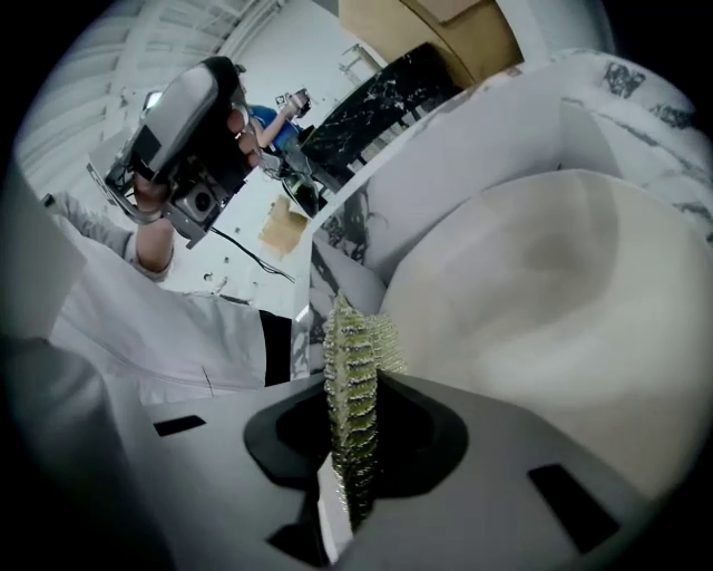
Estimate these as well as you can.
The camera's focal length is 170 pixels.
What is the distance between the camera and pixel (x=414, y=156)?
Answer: Its depth is about 13.0 cm.
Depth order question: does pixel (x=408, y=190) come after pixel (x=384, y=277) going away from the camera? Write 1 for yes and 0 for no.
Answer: 0
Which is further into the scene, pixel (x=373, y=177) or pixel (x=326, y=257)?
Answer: Probably pixel (x=326, y=257).
